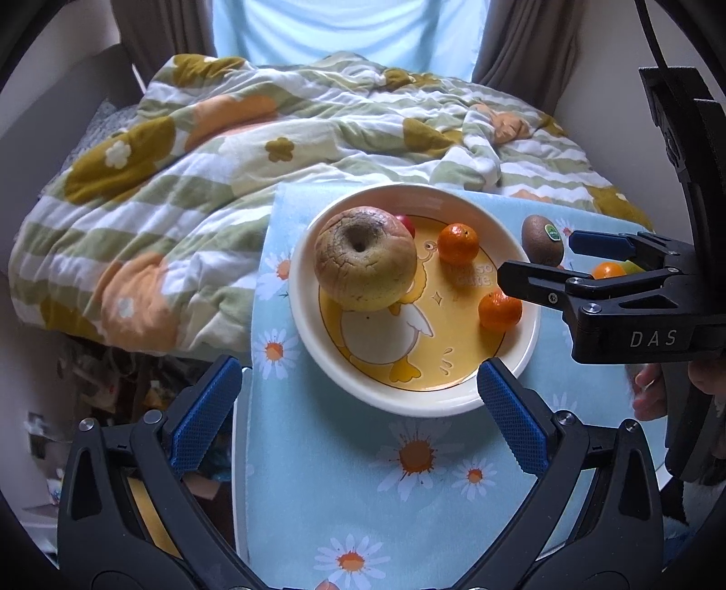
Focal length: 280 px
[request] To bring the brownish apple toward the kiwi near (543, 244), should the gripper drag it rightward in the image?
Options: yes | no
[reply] yes
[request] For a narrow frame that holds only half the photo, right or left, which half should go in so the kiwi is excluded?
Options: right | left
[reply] left
